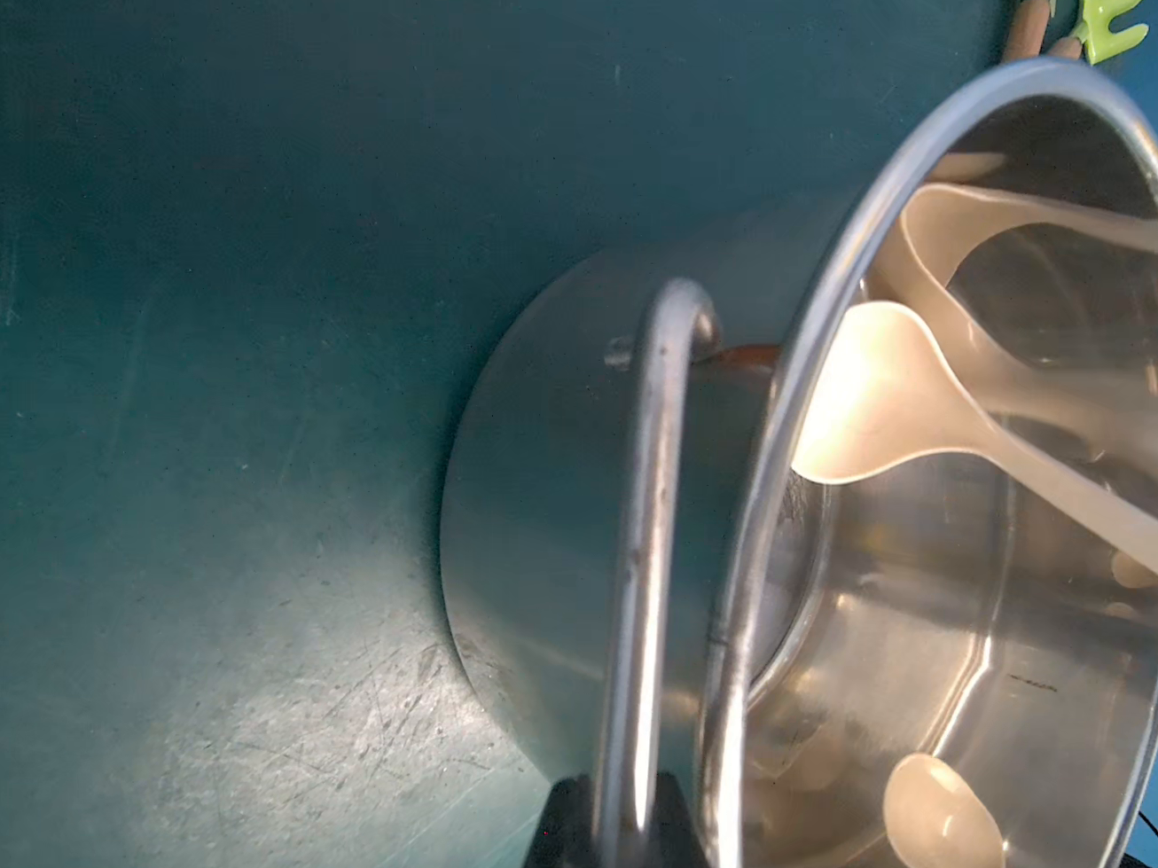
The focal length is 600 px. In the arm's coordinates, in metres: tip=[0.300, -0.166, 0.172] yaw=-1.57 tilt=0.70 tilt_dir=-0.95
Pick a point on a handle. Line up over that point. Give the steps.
Handle: at (612, 822)
Going straight down, the gripper lands at: (392, 529)
Offset right in the picture ≈ -0.013 m, after correcting for the viewing angle (in raw pixels, the point is right of the landing spot)
Offset up in the picture ≈ 0.004 m
Picture right, in the arm's axes = (cos(yaw), sin(yaw)) = (cos(-1.57), sin(-1.57)) = (0.001, -1.000)
Picture up, in the arm's axes = (-sin(yaw), cos(yaw)) = (1.000, 0.001)
Move = offset right × picture right + offset up × picture up = -0.013 × (0.001, -1.000) + 0.004 × (1.000, 0.001) = (0.004, 0.013) m
Target = tip + move = (0.300, -0.166) + (0.004, 0.013) = (0.304, -0.153) m
Distance to move = √(0.004² + 0.013²) = 0.014 m
Lined up to begin with (within 0.02 m)? 0.014 < 0.02, so yes
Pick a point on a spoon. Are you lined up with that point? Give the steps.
Spoon: at (943, 830)
Going straight down, the gripper lands at: (392, 529)
Offset right in the picture ≈ 0.190 m
Offset up in the picture ≈ -0.124 m
Picture right, in the arm's axes = (cos(yaw), sin(yaw)) = (cos(-1.57), sin(-1.57)) = (0.001, -1.000)
Picture up, in the arm's axes = (-sin(yaw), cos(yaw)) = (1.000, 0.001)
Move = offset right × picture right + offset up × picture up = 0.190 × (0.001, -1.000) + (-0.124) × (1.000, 0.001) = (-0.124, -0.190) m
Target = tip + move = (0.300, -0.166) + (-0.124, -0.190) = (0.176, -0.356) m
Distance to move = √((-0.124)² + (-0.190)²) = 0.227 m
Lined up (within 0.02 m)? 0.227 ≥ 0.02, so no
